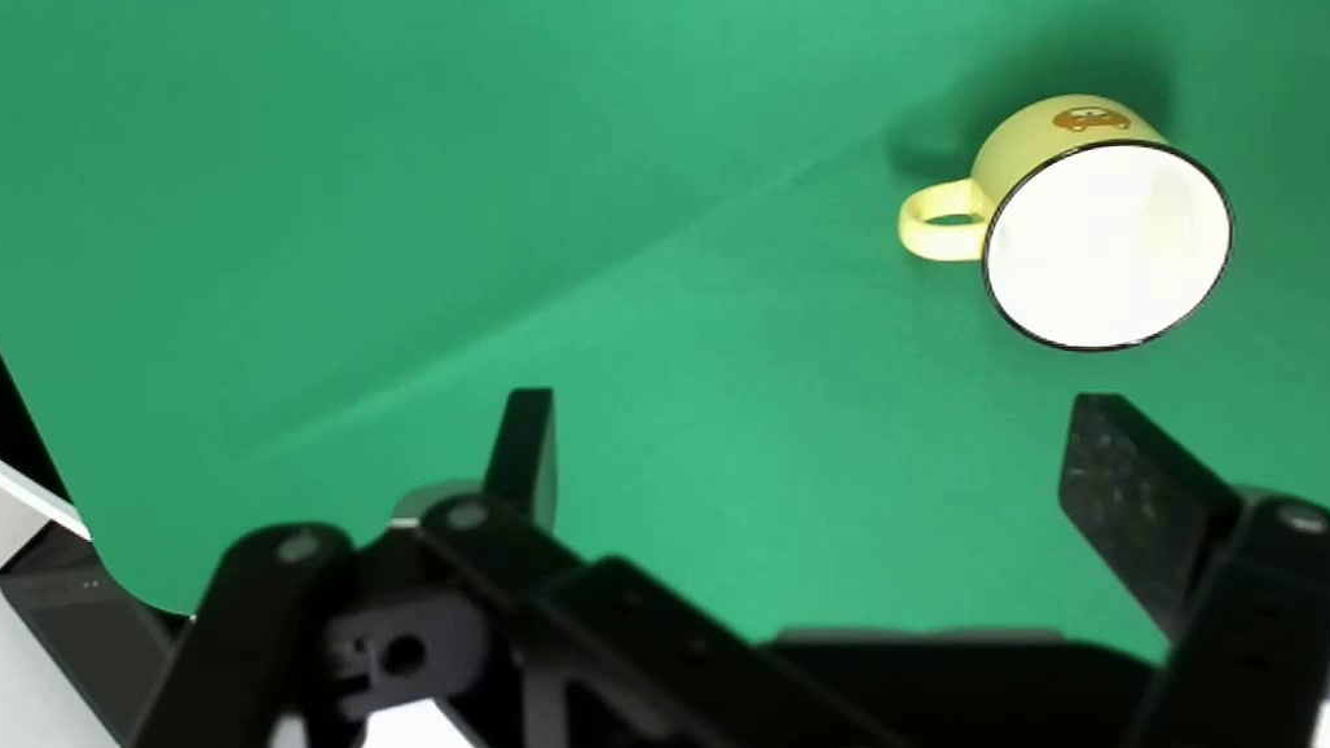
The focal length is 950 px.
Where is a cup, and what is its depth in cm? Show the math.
Position in the image: (1095, 229)
Opposite edges: (979, 151), (1195, 307)
Size in pixels = √((1195 − 979)² + (307 − 151)²) = 266 px
Actual size ≈ 11.2 cm
Depth = focal length × actual size ÷ size in pixels = 950 × 11.2 ÷ 266 = 40.0 cm
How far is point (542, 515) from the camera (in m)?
0.134
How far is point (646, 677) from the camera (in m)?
0.082
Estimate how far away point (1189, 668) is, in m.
0.082
